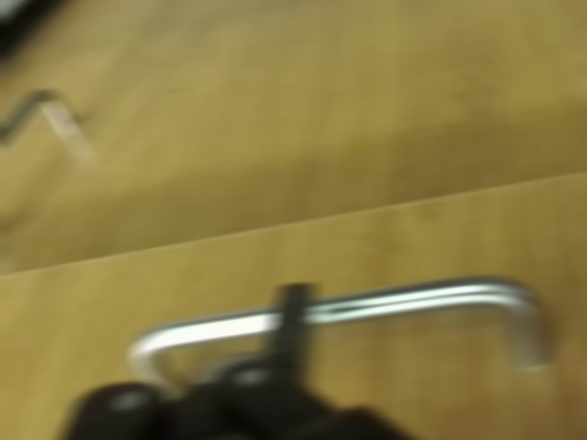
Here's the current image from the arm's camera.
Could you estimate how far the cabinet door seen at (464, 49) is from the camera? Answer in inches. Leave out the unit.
13.4

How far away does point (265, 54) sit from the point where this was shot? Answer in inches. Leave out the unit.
16.4

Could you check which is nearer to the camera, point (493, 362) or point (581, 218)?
point (493, 362)

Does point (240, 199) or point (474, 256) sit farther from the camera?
point (240, 199)

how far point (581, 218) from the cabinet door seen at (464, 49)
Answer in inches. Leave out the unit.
5.8

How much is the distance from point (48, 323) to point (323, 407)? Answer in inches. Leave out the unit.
7.6

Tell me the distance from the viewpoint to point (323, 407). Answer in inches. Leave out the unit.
4.2

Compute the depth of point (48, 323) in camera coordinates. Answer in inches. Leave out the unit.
10.8

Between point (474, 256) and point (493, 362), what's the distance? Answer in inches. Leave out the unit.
1.8

